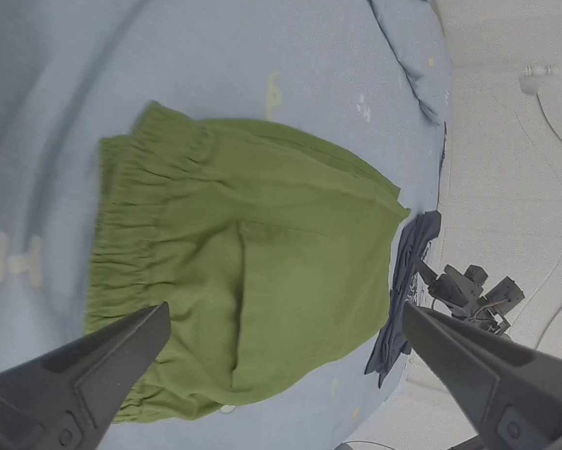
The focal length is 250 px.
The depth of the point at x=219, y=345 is 185 mm.
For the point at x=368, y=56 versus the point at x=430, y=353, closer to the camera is the point at x=430, y=353.
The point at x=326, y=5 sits 256 mm from the camera.
